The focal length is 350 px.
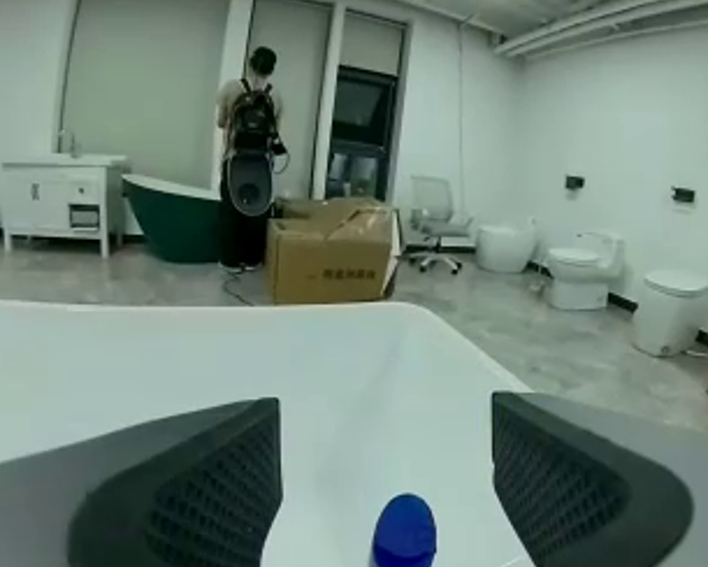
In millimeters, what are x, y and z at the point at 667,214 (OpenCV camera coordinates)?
(2497, -484, 2129)

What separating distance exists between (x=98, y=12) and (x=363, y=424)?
13.956 feet

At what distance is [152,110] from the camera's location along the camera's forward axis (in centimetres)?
295.3

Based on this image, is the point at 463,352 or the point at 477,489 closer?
the point at 477,489

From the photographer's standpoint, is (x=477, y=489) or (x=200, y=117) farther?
(x=200, y=117)

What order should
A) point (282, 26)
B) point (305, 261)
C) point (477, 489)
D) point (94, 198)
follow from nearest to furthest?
point (477, 489), point (305, 261), point (94, 198), point (282, 26)

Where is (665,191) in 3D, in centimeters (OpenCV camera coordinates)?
(250.0, -67.9, 212.4)

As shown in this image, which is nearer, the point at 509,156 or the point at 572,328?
the point at 572,328

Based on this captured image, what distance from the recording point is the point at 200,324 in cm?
76.3

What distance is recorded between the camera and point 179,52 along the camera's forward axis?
2.848 meters

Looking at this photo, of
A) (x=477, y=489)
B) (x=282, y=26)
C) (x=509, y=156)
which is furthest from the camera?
(x=509, y=156)

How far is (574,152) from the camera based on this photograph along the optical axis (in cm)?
297.1

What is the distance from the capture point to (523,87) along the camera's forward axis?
354.4 cm

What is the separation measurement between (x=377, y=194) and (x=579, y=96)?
246.2cm

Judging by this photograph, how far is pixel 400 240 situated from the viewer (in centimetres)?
229.9

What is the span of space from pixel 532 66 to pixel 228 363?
4452 mm

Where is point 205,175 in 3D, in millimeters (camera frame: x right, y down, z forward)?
(-1489, -1036, 3269)

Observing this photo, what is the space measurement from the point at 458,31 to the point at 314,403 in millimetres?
4261

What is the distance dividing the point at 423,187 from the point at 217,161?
6.811 ft

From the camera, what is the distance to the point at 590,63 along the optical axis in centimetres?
259.6

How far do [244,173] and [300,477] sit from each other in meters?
2.060

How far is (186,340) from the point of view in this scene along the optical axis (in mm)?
752

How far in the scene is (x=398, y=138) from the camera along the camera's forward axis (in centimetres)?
358.2
